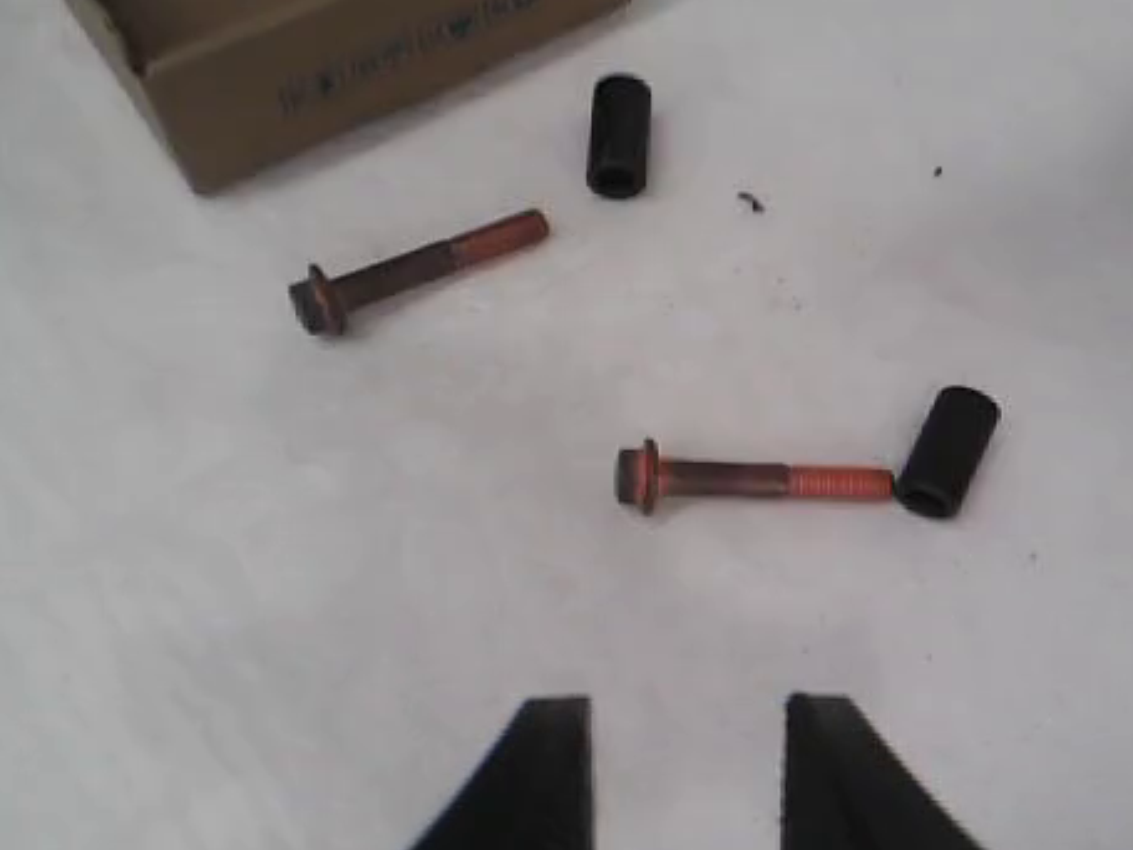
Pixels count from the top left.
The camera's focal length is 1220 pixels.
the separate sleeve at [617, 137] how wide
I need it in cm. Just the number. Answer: 1.8
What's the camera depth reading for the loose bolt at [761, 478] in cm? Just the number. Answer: 31.6
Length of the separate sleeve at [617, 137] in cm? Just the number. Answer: 3.8
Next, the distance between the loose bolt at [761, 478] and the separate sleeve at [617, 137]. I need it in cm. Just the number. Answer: 10.9
